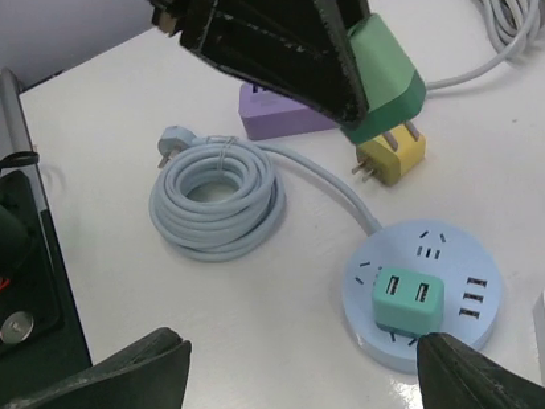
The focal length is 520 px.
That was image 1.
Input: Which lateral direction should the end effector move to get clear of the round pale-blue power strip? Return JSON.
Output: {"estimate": "left"}
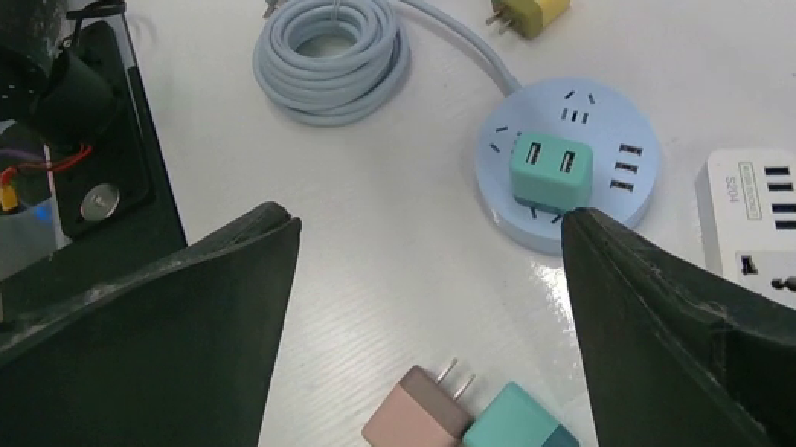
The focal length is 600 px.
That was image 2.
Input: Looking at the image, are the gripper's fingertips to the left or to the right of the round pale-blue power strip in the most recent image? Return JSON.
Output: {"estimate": "left"}
